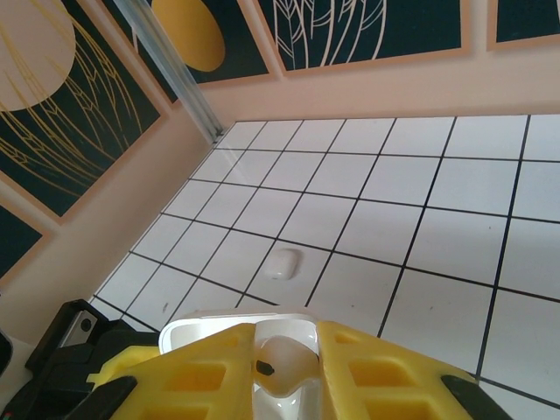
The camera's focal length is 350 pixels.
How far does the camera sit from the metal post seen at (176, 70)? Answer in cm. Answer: 78.6 cm
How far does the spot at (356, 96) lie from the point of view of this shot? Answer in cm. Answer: 64.0 cm
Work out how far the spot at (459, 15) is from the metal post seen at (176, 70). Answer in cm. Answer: 58.1 cm
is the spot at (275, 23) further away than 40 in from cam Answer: no
